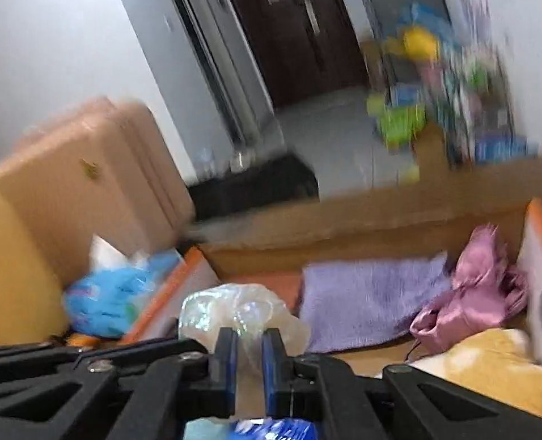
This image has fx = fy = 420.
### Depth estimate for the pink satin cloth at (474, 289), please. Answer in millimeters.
277 mm or so.

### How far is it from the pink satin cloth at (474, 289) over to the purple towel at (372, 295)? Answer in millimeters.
Around 89 mm.

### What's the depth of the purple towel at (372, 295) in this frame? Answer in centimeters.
About 33.8 cm.

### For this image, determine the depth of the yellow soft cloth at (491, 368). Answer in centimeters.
It's 19.6 cm away.

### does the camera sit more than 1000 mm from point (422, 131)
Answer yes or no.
yes

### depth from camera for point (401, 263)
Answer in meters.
That's 0.357 m.

